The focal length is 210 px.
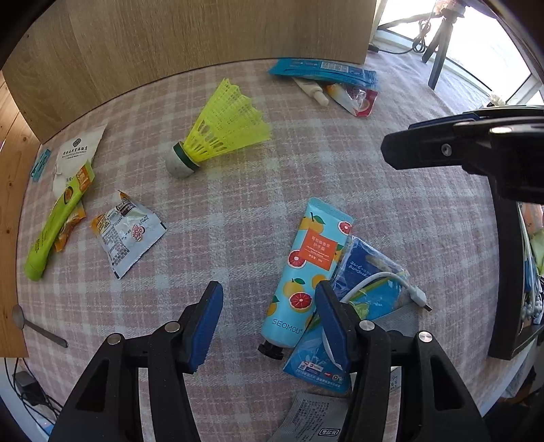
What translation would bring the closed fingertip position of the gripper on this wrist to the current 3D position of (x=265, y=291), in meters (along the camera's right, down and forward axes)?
(-0.002, 0.007, 0.010)

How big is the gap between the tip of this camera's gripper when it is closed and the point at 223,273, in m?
0.034

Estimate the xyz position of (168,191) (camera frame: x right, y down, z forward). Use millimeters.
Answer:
(-81, -32, 155)

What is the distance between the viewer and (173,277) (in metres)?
0.140

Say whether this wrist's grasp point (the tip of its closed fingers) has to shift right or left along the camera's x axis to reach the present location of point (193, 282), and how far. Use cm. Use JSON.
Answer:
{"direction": "left", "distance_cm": 5.4}

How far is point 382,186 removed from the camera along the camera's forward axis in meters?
0.163

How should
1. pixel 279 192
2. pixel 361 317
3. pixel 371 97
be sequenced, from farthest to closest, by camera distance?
pixel 371 97
pixel 279 192
pixel 361 317

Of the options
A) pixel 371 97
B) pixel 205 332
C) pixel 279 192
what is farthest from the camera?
pixel 371 97

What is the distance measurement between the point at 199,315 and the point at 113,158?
187 mm

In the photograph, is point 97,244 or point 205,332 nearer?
point 205,332

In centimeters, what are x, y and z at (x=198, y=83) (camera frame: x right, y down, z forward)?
(-8.1, -16.8, 18.7)

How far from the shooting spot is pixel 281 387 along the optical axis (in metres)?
0.123

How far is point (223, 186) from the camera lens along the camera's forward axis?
0.157 meters

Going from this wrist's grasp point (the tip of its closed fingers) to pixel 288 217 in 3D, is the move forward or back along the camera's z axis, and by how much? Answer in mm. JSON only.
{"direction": "forward", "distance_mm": 23}

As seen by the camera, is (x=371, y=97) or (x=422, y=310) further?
(x=371, y=97)

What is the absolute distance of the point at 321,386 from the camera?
117 mm

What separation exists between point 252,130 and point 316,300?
4.88 inches

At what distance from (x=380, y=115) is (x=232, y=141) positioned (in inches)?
6.67

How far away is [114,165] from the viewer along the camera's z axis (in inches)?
6.31

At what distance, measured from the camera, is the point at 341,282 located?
136 millimetres

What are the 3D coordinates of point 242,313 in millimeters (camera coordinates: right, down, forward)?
(-18, 57, 136)

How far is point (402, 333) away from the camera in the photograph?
133mm

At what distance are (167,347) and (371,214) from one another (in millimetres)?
163

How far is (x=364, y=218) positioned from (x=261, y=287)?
9.6 cm

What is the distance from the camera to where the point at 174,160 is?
0.142m

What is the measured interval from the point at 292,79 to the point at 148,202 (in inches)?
7.77

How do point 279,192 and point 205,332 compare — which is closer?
point 205,332
